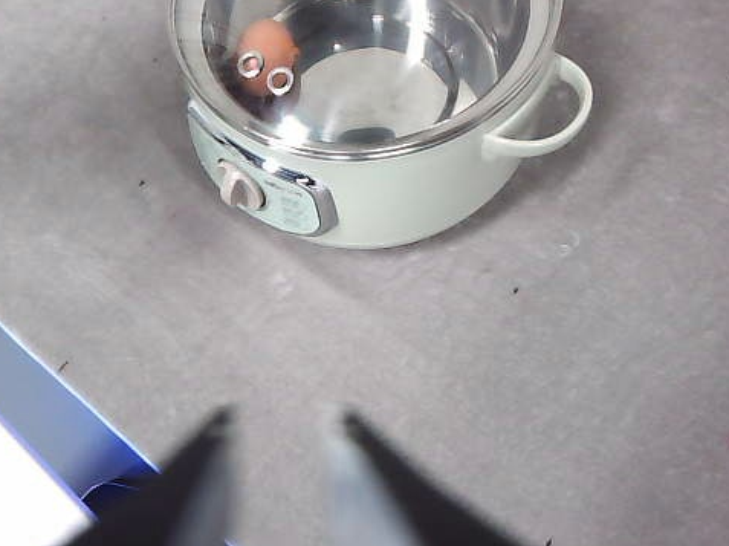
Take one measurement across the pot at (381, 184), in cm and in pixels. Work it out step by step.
Real size ≈ 23.8 cm
Edge pixels: (187, 87), (590, 87)
Apparent size = 590 − 187 = 403 px
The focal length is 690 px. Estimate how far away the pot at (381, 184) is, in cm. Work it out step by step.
Distance = focal length × real size ÷ apparent size = 690 × 23.8 ÷ 403 = 40.7 cm
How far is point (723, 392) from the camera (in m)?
0.439
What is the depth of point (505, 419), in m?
0.450
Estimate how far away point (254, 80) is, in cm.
41.4
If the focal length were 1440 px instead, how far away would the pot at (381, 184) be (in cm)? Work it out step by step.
Distance = focal length × real size ÷ apparent size = 1440 × 23.8 ÷ 403 = 85.0 cm
